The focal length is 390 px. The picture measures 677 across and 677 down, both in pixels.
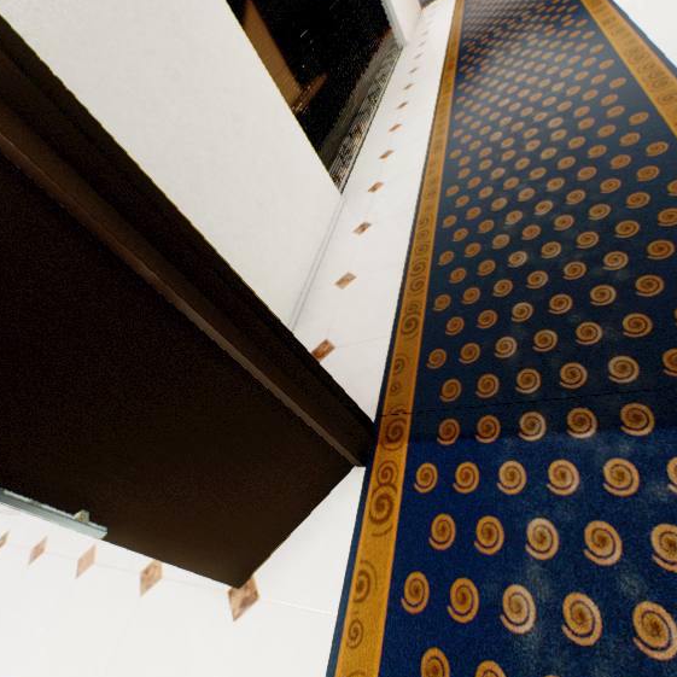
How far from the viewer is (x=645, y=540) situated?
3.86 ft

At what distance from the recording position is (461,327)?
7.12ft

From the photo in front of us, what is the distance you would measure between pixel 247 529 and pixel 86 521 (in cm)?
66

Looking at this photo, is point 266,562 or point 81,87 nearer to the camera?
point 266,562

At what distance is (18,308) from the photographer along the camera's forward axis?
1.06 m

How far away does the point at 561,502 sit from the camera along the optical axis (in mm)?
1360

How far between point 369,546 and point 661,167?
2.57 m

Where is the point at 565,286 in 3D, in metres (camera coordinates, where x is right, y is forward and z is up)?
(1.18, 1.97, 0.27)

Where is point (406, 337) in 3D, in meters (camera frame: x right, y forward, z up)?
(0.42, 2.36, 0.01)

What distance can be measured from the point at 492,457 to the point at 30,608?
3.16 m

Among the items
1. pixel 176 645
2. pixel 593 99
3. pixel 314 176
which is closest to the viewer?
pixel 176 645

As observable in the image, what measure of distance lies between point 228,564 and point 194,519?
35 cm

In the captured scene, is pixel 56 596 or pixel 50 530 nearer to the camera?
pixel 56 596

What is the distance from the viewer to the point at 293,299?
3237 millimetres

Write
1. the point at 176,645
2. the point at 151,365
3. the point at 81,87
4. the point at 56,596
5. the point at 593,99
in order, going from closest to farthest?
the point at 151,365, the point at 176,645, the point at 81,87, the point at 56,596, the point at 593,99

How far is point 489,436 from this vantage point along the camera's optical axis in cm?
167

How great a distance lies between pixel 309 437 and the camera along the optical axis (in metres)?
1.72

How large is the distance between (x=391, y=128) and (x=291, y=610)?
5.33 meters

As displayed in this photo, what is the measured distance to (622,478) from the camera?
1.31 m

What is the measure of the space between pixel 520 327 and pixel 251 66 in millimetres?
3144

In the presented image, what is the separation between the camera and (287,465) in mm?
1716

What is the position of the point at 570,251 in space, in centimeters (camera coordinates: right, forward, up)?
(128, 211, 48)

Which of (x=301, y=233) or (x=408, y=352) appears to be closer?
(x=408, y=352)
